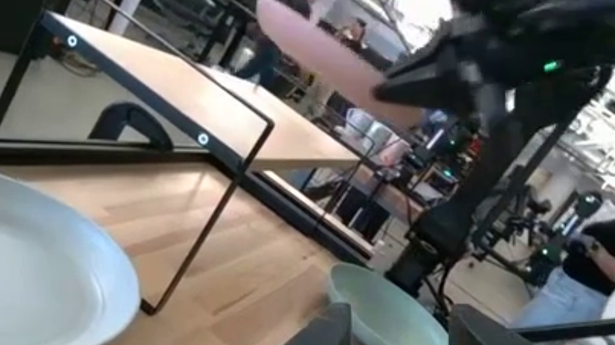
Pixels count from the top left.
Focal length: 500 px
What direction, left or right, puts the gripper in line with the white plate seen at <3, 280>? Left.
How far is the white plate seen at <3, 280> beyond where the jaws currently end, along the gripper axis? Use centimeters. Roughly is fine. Around 20 centimetres.
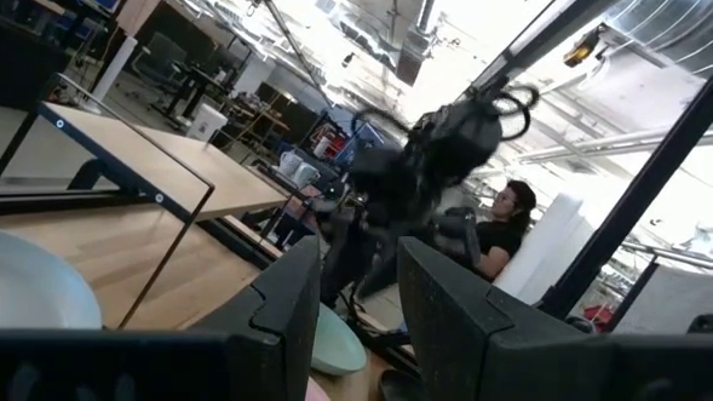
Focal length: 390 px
What direction, left or right, puts the gripper in line with the white plate seen at <9, 285>? Left.
How far is the white plate seen at <9, 285> beyond where the jaws currently end, along the gripper axis? Use centimeters. Roughly is fine. Around 21 centimetres.
